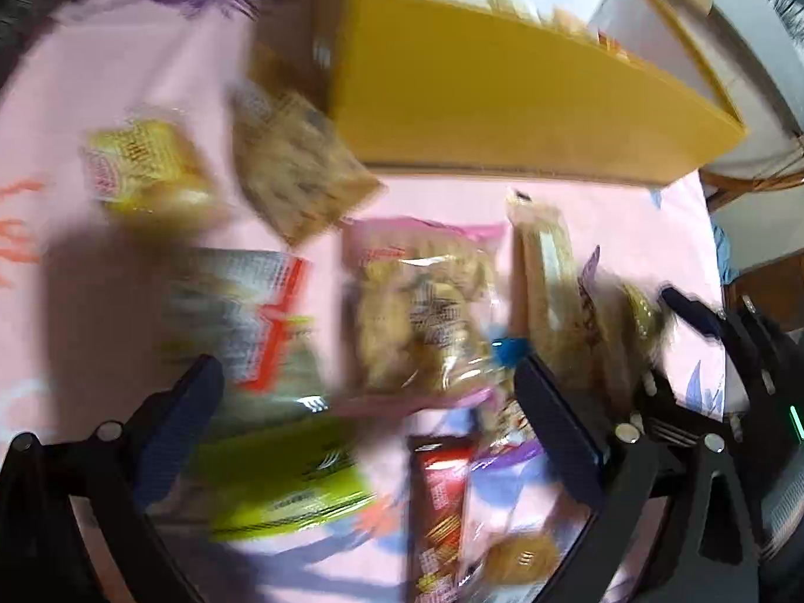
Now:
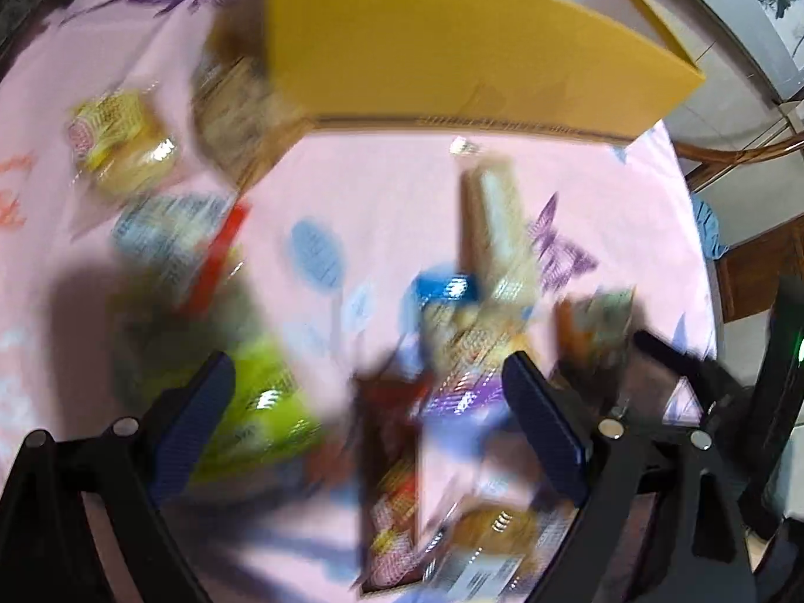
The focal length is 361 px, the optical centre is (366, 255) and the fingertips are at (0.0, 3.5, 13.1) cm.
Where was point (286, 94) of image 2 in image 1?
[347, 142]
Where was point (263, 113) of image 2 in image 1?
[322, 165]
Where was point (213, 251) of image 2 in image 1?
[275, 322]
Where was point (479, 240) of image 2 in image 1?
[535, 304]
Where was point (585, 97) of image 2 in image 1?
[633, 149]
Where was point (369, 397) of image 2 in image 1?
[424, 463]
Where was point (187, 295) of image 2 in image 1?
[249, 368]
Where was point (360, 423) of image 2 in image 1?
[411, 483]
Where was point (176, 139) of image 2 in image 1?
[212, 178]
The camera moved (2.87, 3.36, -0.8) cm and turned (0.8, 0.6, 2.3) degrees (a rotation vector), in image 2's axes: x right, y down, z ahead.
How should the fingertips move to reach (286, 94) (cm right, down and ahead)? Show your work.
Same point in image 1: (347, 142)
Lens distortion: too large to triangulate
Estimated depth ≈ 17.4 cm
Right of the camera ≈ -4.2 cm
Down from the camera ≈ -8.5 cm
From the fingertips = (right, down, depth) - fingertips = (-4.2, -8.5, 17.4) - (0.0, 3.5, 13.1) = (-4.2, -12.0, 4.3) cm
If I closed now, would that point be between the fingertips? no
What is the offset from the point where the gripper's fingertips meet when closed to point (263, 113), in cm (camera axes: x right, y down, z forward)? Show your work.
Same point in image 1: (322, 165)
Lens distortion: too large to triangulate
Estimated depth ≈ 16.3 cm
Right of the camera ≈ -5.0 cm
Down from the camera ≈ -7.0 cm
From the fingertips = (right, down, depth) - fingertips = (-5.0, -7.0, 16.3) - (0.0, 3.5, 13.1) = (-5.0, -10.5, 3.2) cm
If I closed now, would that point be between the fingertips? no
